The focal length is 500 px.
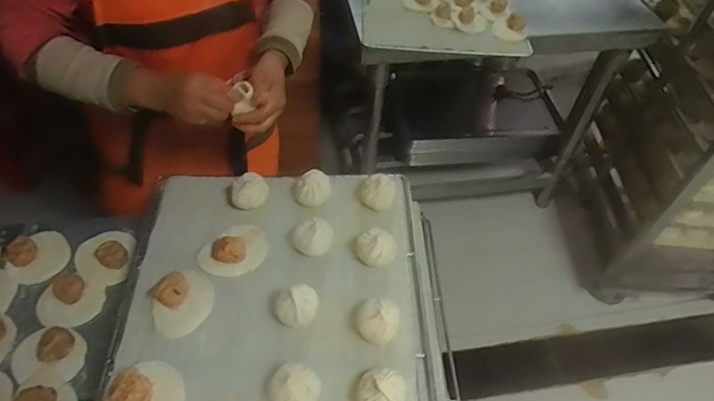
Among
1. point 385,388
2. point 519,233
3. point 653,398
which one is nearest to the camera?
point 385,388

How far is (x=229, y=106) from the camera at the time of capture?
707mm

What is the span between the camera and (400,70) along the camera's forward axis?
1.870m

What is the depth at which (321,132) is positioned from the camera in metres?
2.007

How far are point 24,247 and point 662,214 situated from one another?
4.419ft

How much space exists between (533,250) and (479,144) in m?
0.414

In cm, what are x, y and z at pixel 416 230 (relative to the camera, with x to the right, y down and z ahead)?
(9.0, 4.6, 76.0)

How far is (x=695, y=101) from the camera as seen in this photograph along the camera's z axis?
119.6cm

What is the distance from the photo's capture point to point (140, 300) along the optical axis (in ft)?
2.185

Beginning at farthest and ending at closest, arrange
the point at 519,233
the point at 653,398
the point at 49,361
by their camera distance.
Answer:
the point at 519,233 > the point at 653,398 > the point at 49,361

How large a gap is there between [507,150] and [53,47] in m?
1.426

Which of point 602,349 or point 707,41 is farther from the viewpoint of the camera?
point 602,349

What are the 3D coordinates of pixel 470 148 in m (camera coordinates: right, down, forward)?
(0.402, -0.185, 1.765)

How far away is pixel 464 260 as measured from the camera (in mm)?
1618

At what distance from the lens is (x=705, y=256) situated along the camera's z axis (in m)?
1.407

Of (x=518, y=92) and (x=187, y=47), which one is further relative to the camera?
(x=518, y=92)

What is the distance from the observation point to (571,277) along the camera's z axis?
1634mm

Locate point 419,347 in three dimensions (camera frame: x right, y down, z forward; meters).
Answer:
(0.079, 0.186, 0.632)

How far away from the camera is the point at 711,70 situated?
114.2 cm

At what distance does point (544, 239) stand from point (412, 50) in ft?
2.959

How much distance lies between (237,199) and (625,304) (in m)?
1.329

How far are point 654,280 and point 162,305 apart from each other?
55.68 inches

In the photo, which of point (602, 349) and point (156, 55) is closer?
point (156, 55)
